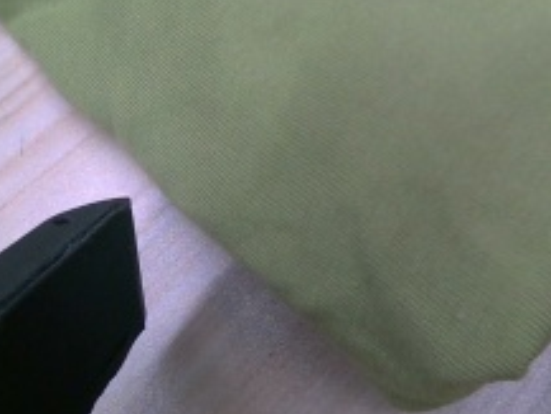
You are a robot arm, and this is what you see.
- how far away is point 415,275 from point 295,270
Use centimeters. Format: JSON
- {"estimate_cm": 1.9}
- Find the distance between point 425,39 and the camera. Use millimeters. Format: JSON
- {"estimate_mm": 89}
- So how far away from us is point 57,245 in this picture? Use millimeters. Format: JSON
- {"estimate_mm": 77}
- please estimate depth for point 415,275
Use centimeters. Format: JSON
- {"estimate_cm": 7.2}
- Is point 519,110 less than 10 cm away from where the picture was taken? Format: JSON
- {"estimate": true}
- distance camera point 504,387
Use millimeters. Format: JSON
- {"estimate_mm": 94}
